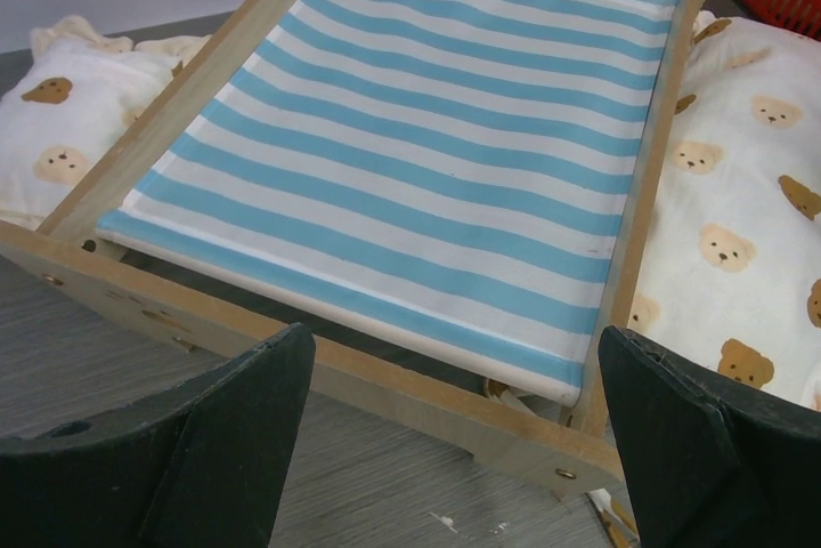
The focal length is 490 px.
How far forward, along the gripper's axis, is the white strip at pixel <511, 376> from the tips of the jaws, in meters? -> I'd say 0.062 metres.
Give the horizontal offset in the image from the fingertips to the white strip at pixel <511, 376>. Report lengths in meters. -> 0.027 metres to the right, roughly.
